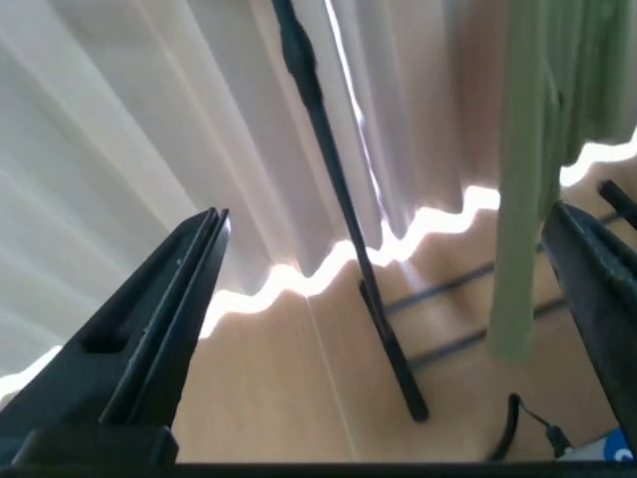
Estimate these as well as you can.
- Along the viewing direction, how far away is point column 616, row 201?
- Around 42.2 inches.
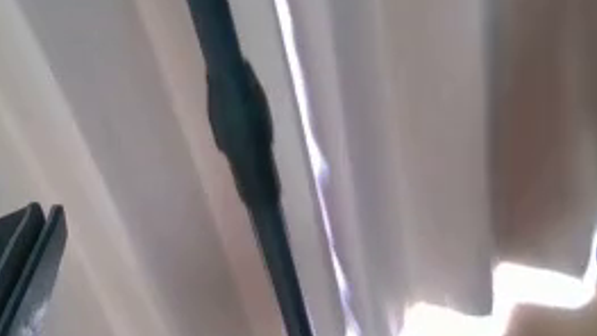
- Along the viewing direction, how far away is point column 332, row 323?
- Around 38.0 inches.
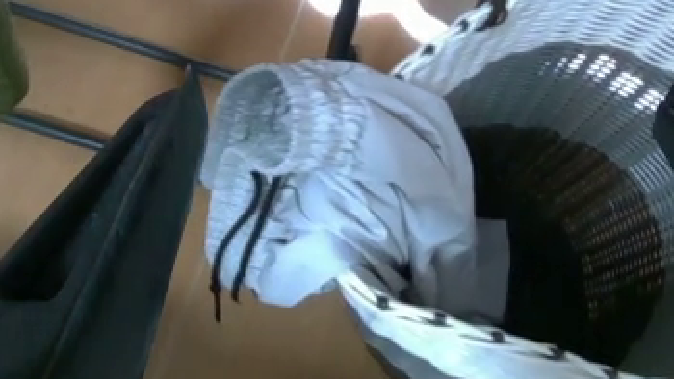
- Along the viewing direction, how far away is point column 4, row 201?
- Around 29.5 inches.
